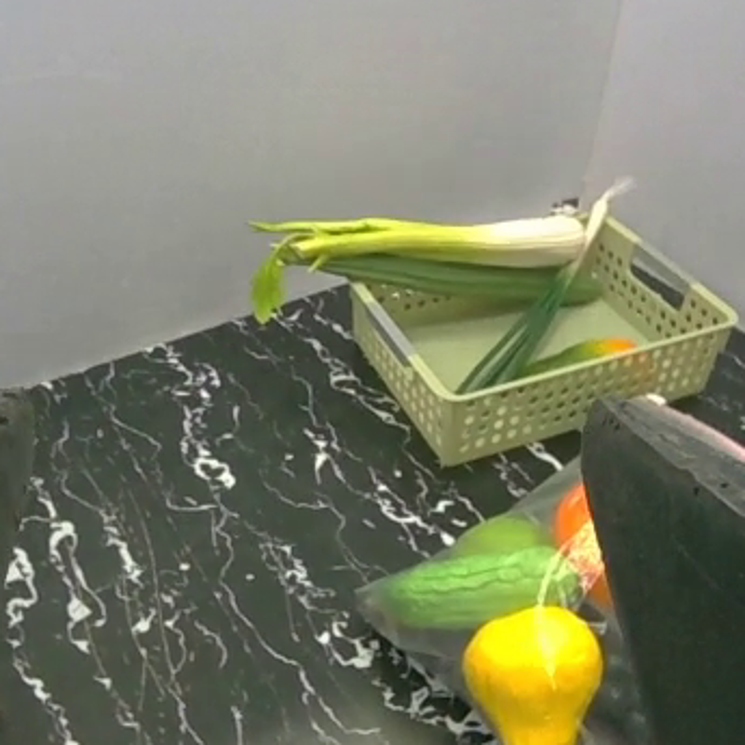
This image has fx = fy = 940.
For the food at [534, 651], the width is 7.1cm.
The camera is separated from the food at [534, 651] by 50.0cm.
